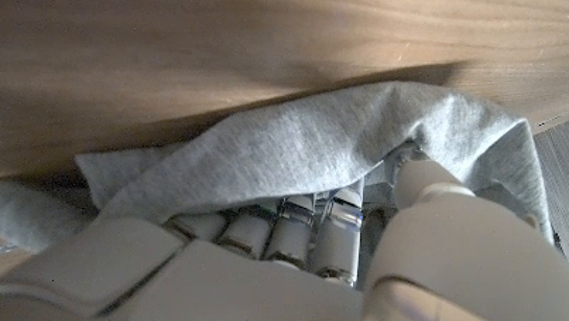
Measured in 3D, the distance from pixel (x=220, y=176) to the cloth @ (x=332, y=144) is 1.6 in.
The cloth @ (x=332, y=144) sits 4.5 in from the camera.
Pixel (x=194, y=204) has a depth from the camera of 4.1 in.
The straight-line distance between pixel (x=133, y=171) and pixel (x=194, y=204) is 1.0 in.
